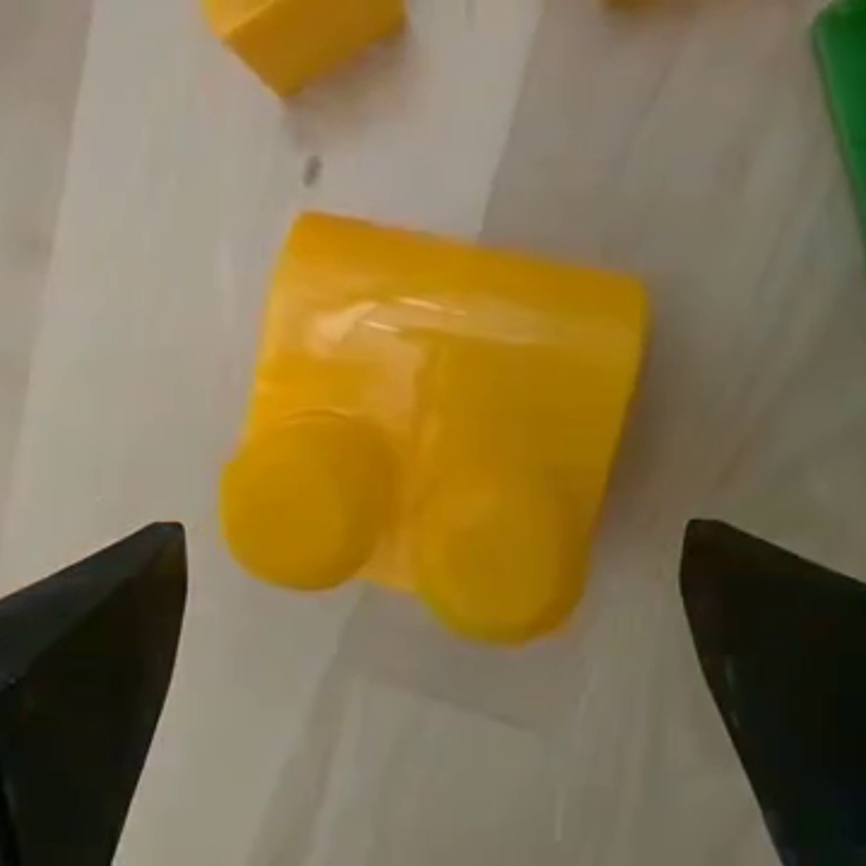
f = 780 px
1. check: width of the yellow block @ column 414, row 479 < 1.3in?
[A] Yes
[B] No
B
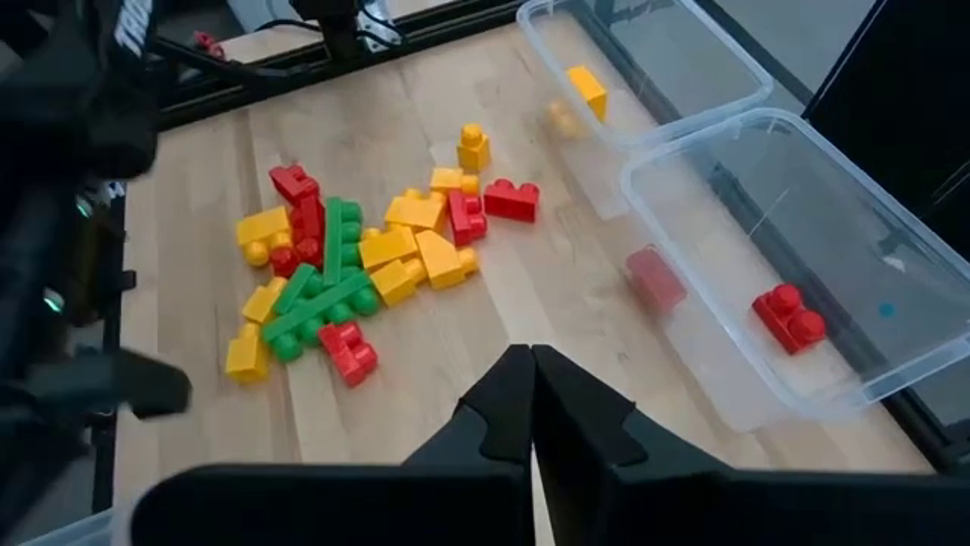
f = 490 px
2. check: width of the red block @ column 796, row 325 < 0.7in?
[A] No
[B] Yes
A
